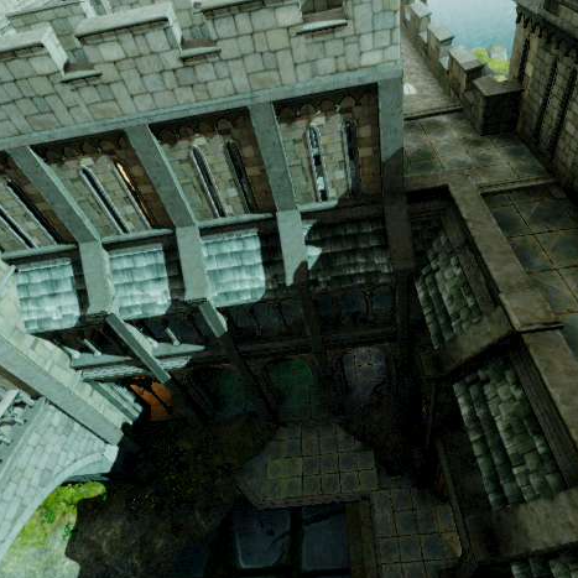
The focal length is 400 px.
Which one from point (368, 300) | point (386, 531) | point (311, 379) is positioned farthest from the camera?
point (311, 379)

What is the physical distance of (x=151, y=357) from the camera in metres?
15.4

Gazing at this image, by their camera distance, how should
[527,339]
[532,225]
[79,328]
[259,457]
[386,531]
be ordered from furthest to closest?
[259,457] → [386,531] → [79,328] → [532,225] → [527,339]

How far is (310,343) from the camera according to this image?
14.8m

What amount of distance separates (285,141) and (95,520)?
17.8m

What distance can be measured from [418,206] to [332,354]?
696 centimetres

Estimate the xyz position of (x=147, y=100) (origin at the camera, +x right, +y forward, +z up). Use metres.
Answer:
(-3.36, 9.37, 4.54)

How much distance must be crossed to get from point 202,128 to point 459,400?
9342 millimetres

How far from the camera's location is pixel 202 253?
1243cm

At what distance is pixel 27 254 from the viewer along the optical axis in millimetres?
13317

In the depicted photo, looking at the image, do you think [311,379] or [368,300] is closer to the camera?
[368,300]

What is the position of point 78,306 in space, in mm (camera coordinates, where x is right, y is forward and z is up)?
(-7038, 13899, -518)

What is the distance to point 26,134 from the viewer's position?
1012cm

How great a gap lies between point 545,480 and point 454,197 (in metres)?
7.06

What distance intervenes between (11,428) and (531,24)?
2119 cm

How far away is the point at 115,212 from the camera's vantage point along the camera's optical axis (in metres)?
12.2

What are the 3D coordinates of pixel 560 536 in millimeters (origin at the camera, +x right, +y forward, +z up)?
(4234, 6262, -3824)

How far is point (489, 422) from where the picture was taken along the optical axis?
28.4ft

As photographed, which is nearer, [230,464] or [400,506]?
[400,506]

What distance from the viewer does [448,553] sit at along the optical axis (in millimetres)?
14946

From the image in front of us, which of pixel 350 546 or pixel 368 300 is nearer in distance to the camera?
pixel 368 300

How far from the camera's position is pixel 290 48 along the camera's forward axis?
8420 millimetres

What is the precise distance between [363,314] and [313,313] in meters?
2.21
